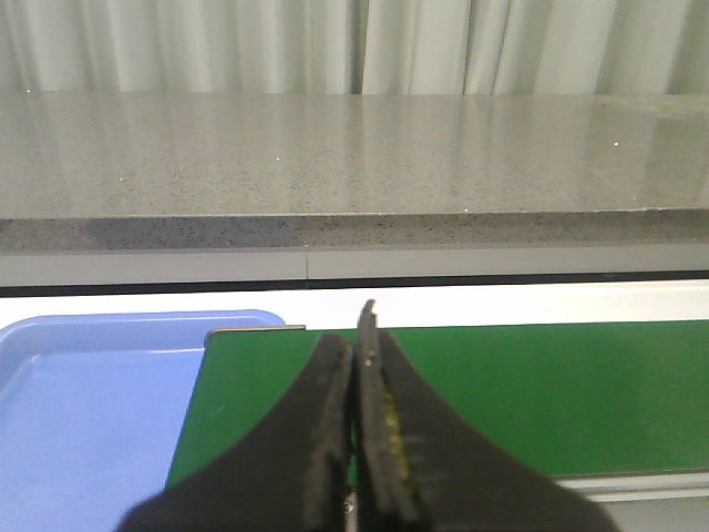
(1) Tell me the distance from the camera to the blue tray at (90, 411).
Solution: ~43.6 centimetres
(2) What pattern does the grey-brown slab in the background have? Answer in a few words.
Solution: Fine speckles, like granite
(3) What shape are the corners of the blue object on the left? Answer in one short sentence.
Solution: Its visible corners are rounded.
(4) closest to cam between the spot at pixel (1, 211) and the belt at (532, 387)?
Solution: the belt at (532, 387)
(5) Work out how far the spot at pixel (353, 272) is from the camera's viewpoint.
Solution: ~60.5 centimetres
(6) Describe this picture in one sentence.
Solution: A dark, blurry gripper reaches in from the bottom over a flat green surface beside a light blue tray-like object, with a stone-like slab and pale hanging folds behind.
